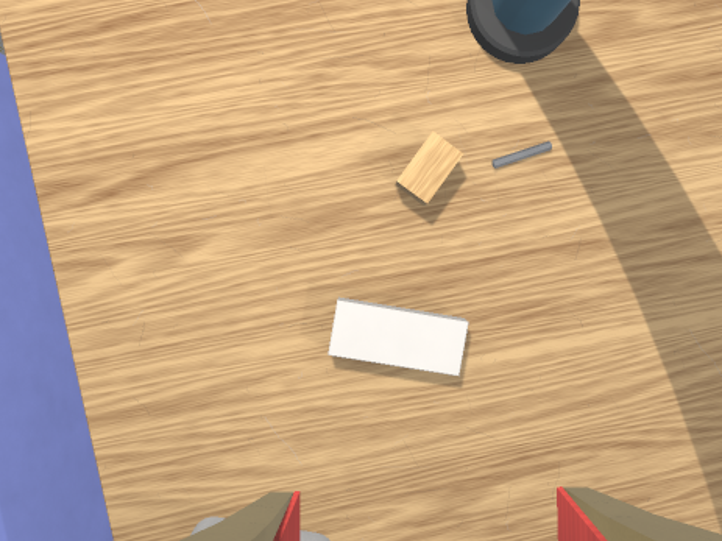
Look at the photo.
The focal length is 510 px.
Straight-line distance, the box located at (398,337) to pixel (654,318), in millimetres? ~226 millimetres
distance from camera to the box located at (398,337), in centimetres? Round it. ~41 centimetres
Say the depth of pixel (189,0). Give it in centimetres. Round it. ~42 centimetres
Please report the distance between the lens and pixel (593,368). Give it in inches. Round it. ~17 inches
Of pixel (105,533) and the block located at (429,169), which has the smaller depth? the block located at (429,169)
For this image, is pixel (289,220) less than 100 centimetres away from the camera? yep
